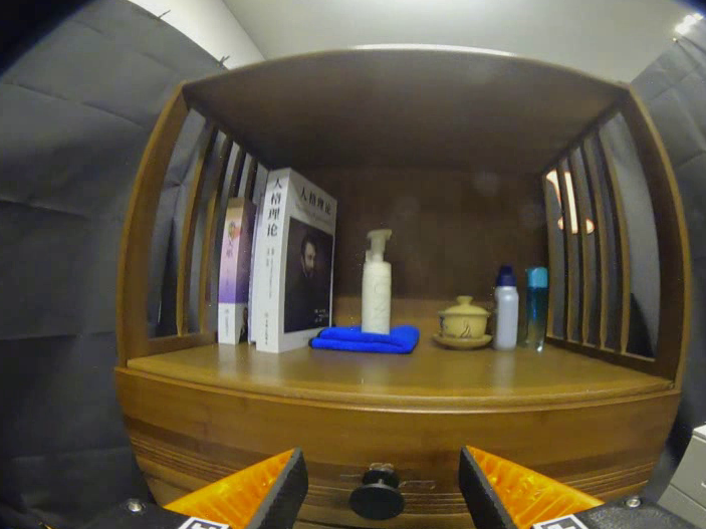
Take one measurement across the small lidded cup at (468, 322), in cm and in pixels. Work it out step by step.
True size ≈ 7.2 cm
Endpoints: (439, 322), (488, 322)
Size in the image = 488 − 439 = 49 px
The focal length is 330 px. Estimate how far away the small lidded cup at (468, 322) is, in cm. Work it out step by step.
Distance from the camera = focal length × true size / size in the image = 330 × 7.2 / 49 = 48.5 cm
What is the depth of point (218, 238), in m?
0.42
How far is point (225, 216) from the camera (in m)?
0.42
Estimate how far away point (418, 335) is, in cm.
54.4
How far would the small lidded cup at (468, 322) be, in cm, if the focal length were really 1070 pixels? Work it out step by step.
Distance from the camera = focal length × true size / size in the image = 1070 × 7.2 / 49 = 157.2 cm
